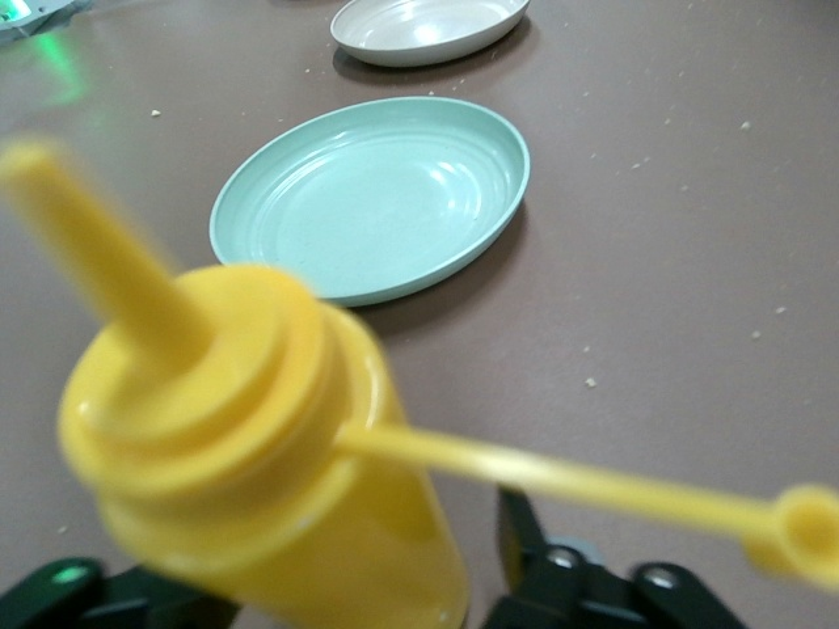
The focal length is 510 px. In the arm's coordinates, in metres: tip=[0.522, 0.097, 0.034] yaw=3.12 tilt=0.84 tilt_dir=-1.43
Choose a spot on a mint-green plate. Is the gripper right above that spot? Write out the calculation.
Mint-green plate: at (376, 197)
Where the gripper would land: (413, 539)
Offset right in the image: about -0.022 m
Offset up in the image: about 0.217 m
Image right, in the arm's axes = (cos(yaw), sin(yaw)) = (cos(3.12), sin(3.12)) = (-1.000, 0.022)
Image up, in the arm's axes = (-sin(yaw), cos(yaw)) = (-0.022, -1.000)
Move = offset right * image right + offset up * image up = -0.022 * (-1.000, 0.022) + 0.217 * (-0.022, -1.000) = (0.017, -0.217) m
Target = tip + move = (0.522, 0.097) + (0.017, -0.217) = (0.539, -0.120) m
Distance to move = sqrt(0.017^2 + (-0.217)^2) = 0.218 m
Lined up (within 0.02 m)? 0.218 >= 0.02, so no
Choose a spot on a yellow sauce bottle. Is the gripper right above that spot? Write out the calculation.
Yellow sauce bottle: at (207, 405)
Where the gripper would land: (413, 539)
Offset right in the image: about 0.004 m
Offset up in the image: about -0.029 m (as if seen from straight overhead; perspective puts the point's pixel above the landing spot)
Image right, in the arm's axes = (cos(yaw), sin(yaw)) = (cos(3.12), sin(3.12)) = (-1.000, 0.022)
Image up, in the arm's axes = (-sin(yaw), cos(yaw)) = (-0.022, -1.000)
Move = offset right * image right + offset up * image up = 0.004 * (-1.000, 0.022) + (-0.029) * (-0.022, -1.000) = (-0.003, 0.029) m
Target = tip + move = (0.522, 0.097) + (-0.003, 0.029) = (0.519, 0.126) m
Distance to move = sqrt((-0.003)^2 + 0.029^2) = 0.029 m
Lined up (within 0.02 m)? 0.029 >= 0.02, so no
